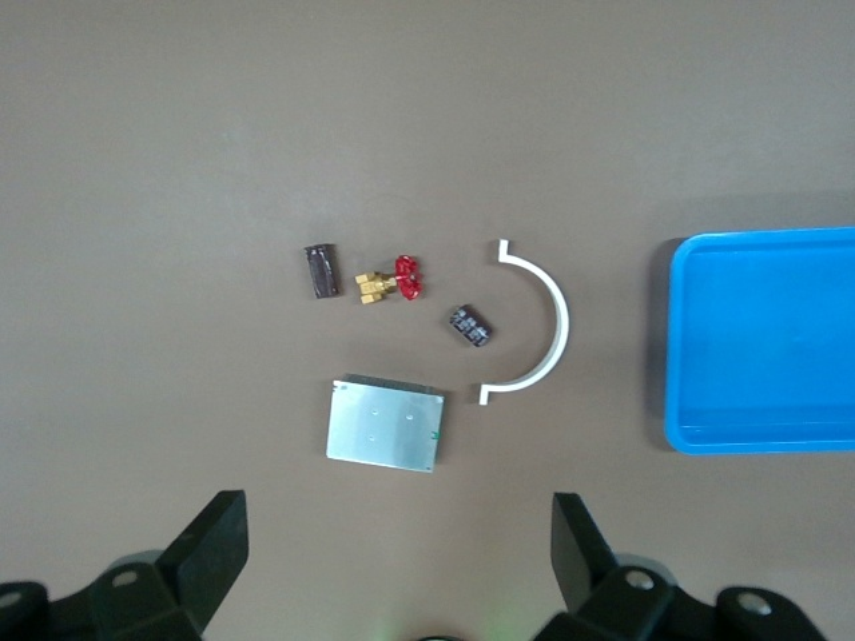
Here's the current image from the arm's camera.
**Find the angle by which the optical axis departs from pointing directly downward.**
Roughly 9 deg.

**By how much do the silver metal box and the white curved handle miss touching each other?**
Roughly 4.4 cm.

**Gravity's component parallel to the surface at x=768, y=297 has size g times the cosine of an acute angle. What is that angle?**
Roughly 90 deg.

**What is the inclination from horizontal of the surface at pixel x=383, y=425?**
Roughly 0 deg.

